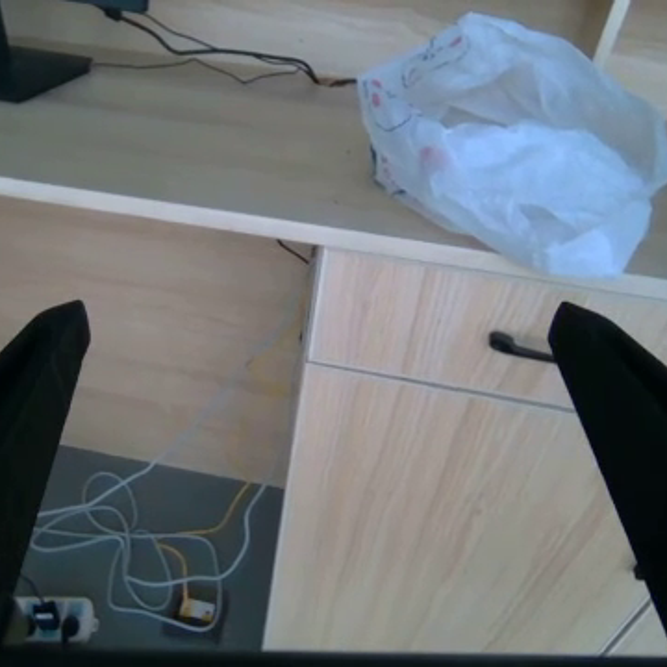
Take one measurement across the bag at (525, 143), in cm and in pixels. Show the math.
Real span ≈ 26.0 cm
Opposite edges: (372, 69), (652, 205)
Span in the image = sqrt((652 - 372)^2 + (205 - 69)^2) = 311 px
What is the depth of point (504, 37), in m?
0.609
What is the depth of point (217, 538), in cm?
130.8
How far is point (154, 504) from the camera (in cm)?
136.3
